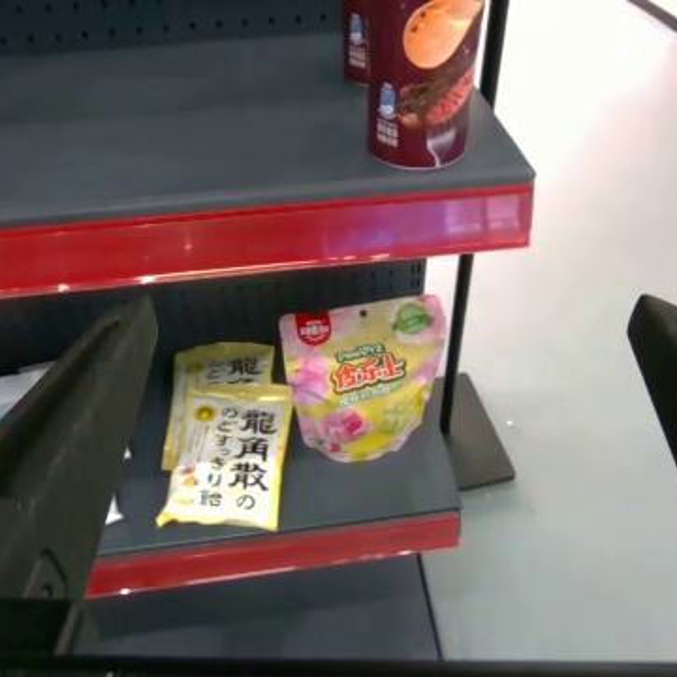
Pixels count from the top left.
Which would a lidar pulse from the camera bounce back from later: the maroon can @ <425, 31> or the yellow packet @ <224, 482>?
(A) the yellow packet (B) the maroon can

A

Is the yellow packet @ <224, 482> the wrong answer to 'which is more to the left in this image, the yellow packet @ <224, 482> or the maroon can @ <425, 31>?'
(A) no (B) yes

A

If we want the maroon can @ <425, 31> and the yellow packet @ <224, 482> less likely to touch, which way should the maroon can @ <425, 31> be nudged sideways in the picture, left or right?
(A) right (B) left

A

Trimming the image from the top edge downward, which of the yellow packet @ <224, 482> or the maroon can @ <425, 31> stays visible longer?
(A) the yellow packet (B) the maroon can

A

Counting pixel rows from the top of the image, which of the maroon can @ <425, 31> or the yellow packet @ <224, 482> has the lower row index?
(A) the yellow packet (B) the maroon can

B

